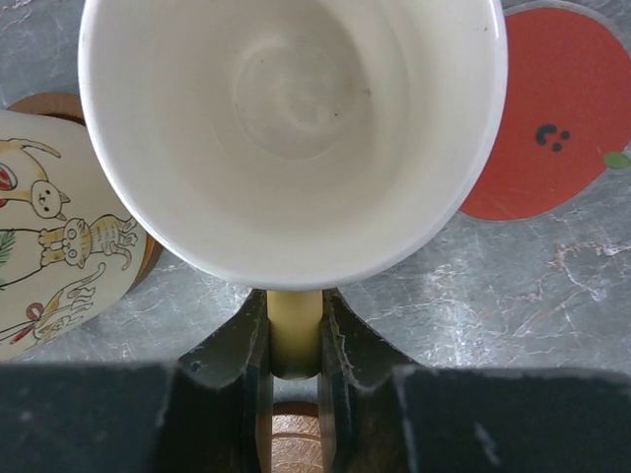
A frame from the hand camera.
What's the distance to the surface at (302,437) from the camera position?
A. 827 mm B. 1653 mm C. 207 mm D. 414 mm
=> C
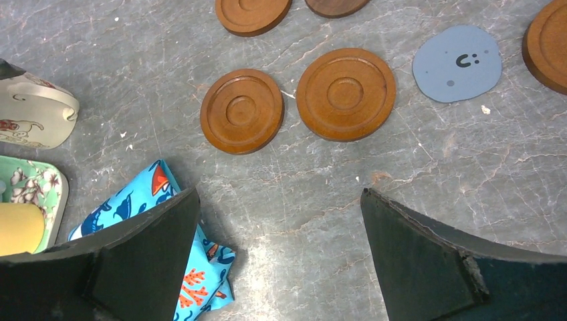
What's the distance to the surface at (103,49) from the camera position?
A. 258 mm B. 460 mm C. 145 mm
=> B
